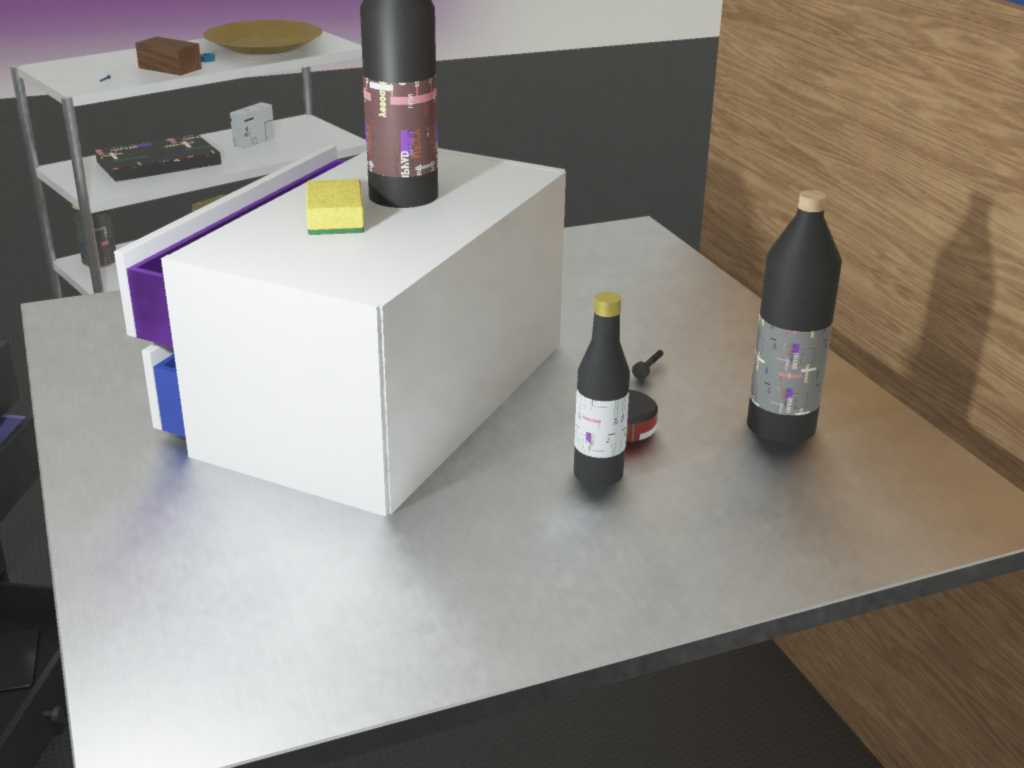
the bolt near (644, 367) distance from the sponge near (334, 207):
49 cm
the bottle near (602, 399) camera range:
138 cm
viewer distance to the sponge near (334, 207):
142 cm
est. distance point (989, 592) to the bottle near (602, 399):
70 cm
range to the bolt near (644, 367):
166 cm
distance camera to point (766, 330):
148 cm
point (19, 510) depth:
264 cm
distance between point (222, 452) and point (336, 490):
16 cm
